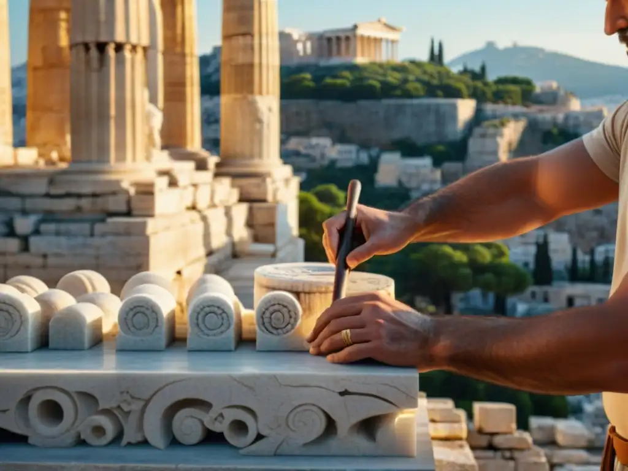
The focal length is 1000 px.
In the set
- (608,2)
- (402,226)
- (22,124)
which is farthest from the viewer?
(22,124)

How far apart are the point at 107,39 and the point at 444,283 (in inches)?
1760

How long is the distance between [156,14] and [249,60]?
2.30 metres

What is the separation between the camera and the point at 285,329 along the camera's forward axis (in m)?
3.13

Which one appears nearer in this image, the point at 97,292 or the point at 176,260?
the point at 97,292

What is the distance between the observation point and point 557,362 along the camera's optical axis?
227 cm

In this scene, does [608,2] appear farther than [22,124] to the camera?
No

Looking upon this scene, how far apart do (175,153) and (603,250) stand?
61327 millimetres

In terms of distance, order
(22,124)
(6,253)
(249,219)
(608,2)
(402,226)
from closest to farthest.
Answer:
(608,2) < (402,226) < (6,253) < (249,219) < (22,124)

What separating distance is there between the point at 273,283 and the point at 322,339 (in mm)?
735

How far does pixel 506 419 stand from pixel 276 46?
7248 mm

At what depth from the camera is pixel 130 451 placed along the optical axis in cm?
278

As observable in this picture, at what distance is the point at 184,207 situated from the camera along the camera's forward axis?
1128 cm

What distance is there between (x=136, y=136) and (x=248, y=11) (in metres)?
4.92

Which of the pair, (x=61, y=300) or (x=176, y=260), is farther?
(x=176, y=260)

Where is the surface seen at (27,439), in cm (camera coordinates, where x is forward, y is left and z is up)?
(285, 82, -58)

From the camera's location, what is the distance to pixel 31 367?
9.45ft

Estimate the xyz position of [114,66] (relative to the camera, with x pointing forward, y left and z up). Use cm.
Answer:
(1027, 205, 174)

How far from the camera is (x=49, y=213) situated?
9.95 m

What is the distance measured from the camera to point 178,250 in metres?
10.6

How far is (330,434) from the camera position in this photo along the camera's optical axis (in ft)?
9.15

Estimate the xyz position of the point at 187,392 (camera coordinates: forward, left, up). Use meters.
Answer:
(2.78, 0.35, -0.44)

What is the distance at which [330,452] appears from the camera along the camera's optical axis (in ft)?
9.10
